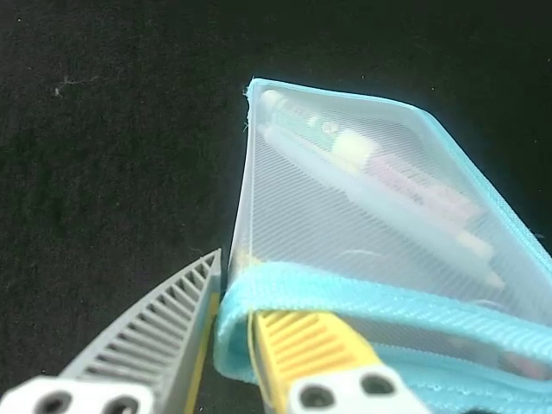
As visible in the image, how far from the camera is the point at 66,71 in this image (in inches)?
12.87

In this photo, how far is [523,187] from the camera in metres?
0.257

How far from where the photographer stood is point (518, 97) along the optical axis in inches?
11.02

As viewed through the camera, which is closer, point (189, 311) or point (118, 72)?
point (189, 311)

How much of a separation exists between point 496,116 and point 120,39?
29.9 centimetres

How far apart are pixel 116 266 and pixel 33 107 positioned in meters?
0.158

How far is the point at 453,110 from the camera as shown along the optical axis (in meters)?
0.281

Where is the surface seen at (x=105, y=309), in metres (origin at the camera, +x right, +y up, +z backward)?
(-0.104, -0.069, -0.254)

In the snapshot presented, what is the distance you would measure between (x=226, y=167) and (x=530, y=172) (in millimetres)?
205

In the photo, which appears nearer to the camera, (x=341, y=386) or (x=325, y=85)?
(x=341, y=386)

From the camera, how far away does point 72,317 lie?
0.254 meters

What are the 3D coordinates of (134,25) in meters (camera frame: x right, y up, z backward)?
(-0.112, 0.149, -0.334)

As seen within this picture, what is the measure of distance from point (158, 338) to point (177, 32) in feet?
0.973

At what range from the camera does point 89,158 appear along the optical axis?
0.296 metres

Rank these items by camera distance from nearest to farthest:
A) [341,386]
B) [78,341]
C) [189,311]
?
1. [341,386]
2. [189,311]
3. [78,341]

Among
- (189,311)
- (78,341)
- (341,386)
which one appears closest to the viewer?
(341,386)

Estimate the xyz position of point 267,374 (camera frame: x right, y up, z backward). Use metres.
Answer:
(0.000, -0.039, -0.089)

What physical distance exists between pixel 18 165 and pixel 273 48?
8.55 inches

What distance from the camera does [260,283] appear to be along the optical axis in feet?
0.359

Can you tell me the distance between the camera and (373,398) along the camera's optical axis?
72 millimetres

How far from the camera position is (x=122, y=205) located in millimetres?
280

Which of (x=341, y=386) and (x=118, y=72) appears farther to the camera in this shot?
(x=118, y=72)

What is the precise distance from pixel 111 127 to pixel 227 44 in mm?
114
